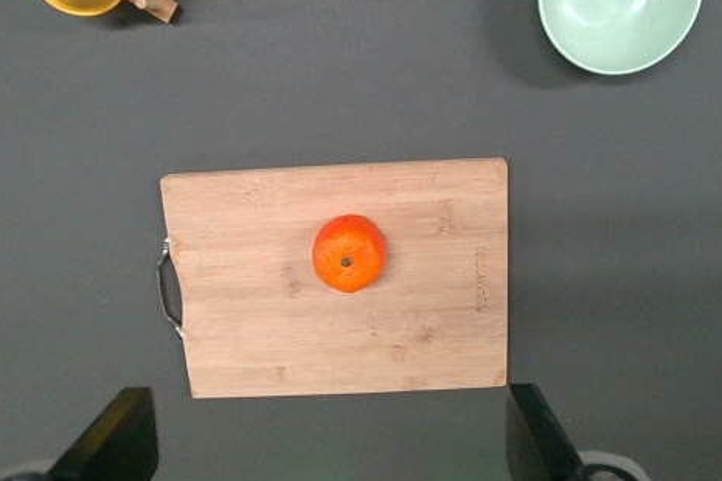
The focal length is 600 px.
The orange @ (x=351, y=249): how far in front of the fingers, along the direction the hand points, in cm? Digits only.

36.4

